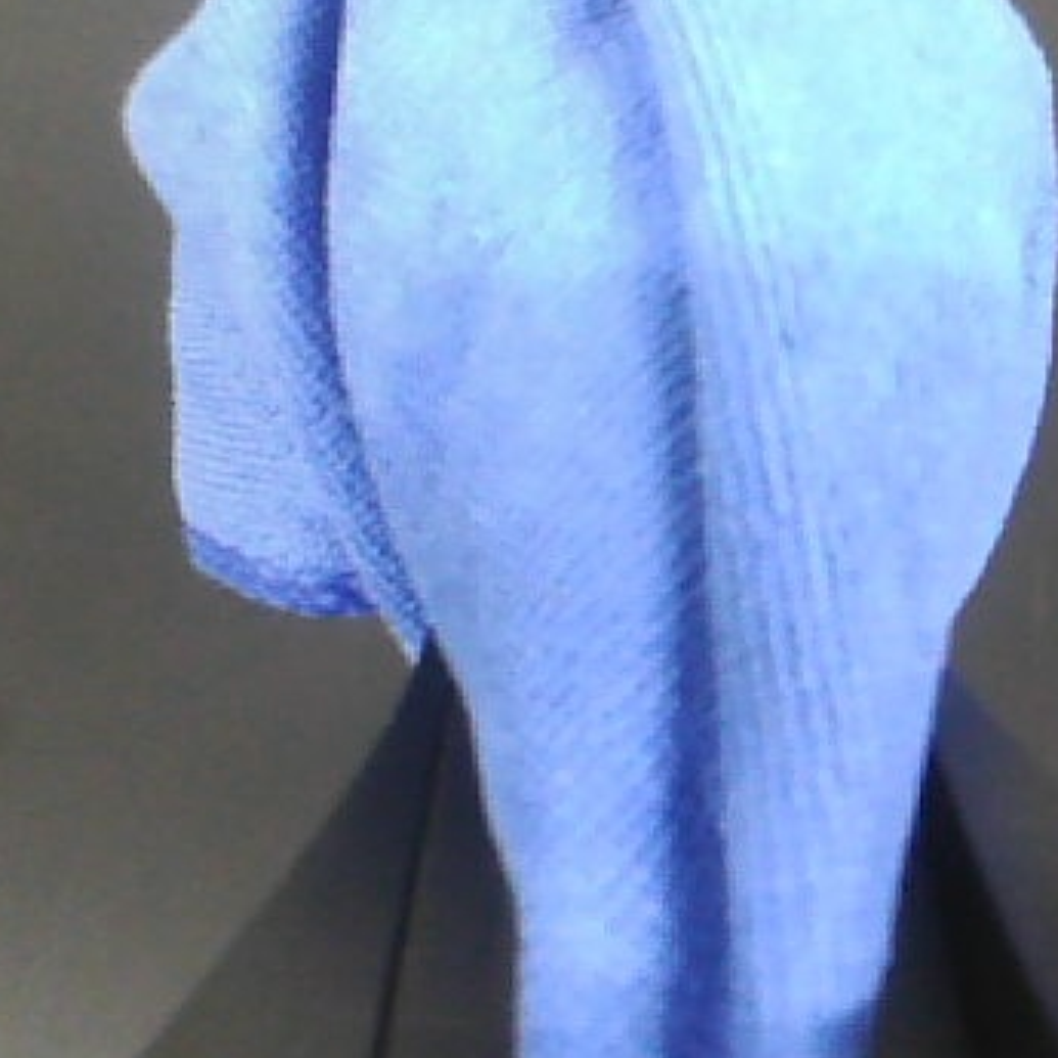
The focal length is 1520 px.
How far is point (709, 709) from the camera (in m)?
0.09
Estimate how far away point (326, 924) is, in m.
0.08
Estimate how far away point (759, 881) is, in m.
0.09
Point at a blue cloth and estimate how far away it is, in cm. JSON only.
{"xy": [645, 412], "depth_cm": 9.3}
